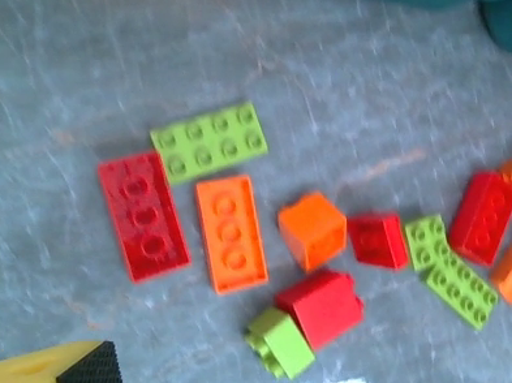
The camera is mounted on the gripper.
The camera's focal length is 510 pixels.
[request] If the wrist camera were rolled a full turn about its viewing axis before the shot, which side of the orange lego @ <237, 266> would the red lego @ <133, 181> appear on, right or left?
[A] left
[B] right
[reply] [A]
[request] If the photo is flipped horizontally, on which side of the red lego @ <133, 181> would the orange lego @ <237, 266> appear: left or right?
[A] left
[B] right
[reply] [A]
